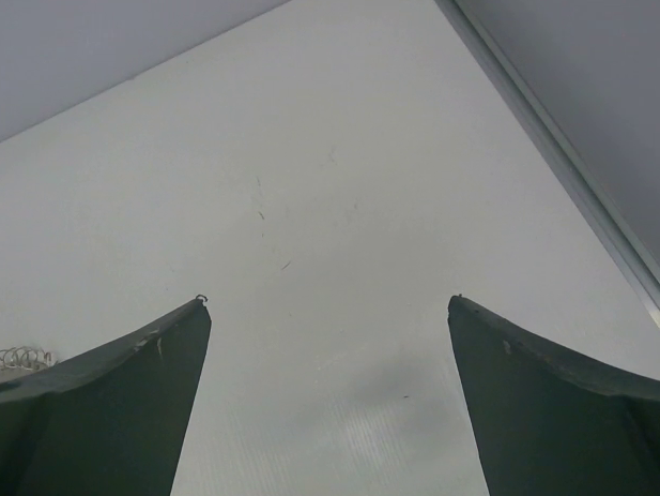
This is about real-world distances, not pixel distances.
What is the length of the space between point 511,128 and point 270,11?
1.190 feet

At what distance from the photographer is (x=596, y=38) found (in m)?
0.366

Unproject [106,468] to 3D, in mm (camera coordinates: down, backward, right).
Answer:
(44, -81, -44)

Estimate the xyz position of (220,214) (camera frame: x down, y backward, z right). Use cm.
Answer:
(-3.8, -48.0, -12.5)

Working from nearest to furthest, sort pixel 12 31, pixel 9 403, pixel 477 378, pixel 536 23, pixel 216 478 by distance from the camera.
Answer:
1. pixel 9 403
2. pixel 477 378
3. pixel 216 478
4. pixel 536 23
5. pixel 12 31

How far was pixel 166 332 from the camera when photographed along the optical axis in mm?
109

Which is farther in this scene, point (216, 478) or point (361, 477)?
point (216, 478)

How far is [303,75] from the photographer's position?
52.6 centimetres

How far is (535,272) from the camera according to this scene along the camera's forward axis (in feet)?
1.261

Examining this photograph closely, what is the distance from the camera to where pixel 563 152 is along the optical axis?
1.421ft

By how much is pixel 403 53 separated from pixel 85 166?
0.437 m

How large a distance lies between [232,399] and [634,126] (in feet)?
1.462

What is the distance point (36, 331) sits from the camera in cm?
47.9

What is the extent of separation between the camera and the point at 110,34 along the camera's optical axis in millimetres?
523

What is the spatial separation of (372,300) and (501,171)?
0.186 m

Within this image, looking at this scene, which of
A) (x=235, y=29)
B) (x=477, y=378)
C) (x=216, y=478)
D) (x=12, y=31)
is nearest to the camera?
(x=477, y=378)

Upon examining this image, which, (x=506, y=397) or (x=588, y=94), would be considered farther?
(x=588, y=94)

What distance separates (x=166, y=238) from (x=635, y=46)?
0.484m

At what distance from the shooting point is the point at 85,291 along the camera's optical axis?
48.4 centimetres

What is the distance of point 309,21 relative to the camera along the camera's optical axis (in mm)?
556

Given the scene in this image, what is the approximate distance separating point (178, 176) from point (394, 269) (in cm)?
29.0

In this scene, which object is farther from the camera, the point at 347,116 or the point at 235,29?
the point at 235,29

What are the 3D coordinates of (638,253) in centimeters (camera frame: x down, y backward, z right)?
(0.5, -38.1, 28.5)
